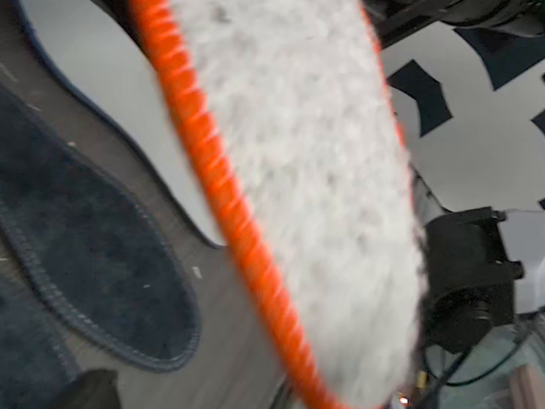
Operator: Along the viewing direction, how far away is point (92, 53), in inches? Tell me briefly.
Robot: The distance from the camera to point (92, 53) is 14.2 inches.
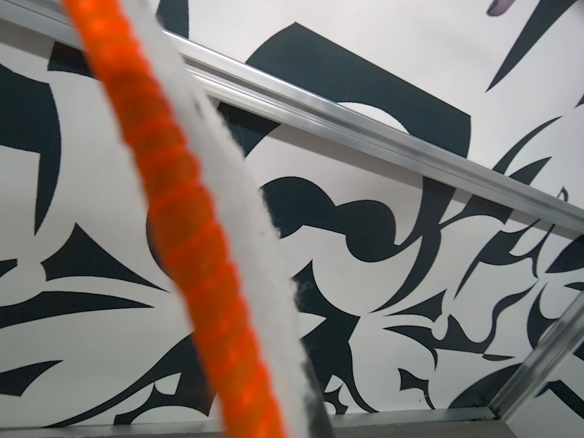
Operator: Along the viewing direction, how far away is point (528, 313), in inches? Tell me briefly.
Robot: The distance from the camera to point (528, 313) is 22.7 inches.
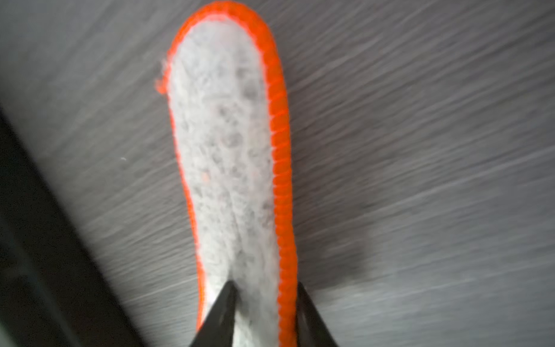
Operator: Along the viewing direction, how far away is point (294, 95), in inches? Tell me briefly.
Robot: The distance from the camera to point (294, 95) is 3.1 inches.
